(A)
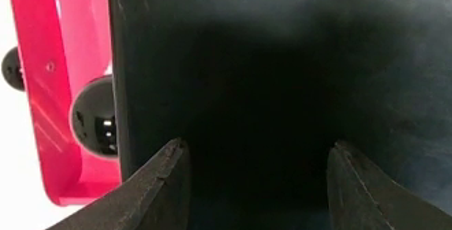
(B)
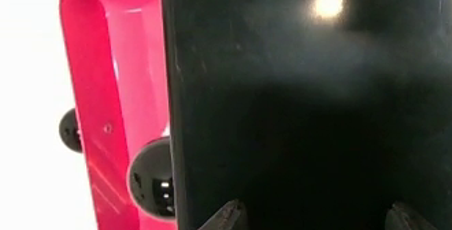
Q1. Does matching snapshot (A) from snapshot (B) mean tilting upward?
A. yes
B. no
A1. B

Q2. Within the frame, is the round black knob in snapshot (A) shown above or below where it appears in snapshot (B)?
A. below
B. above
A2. B

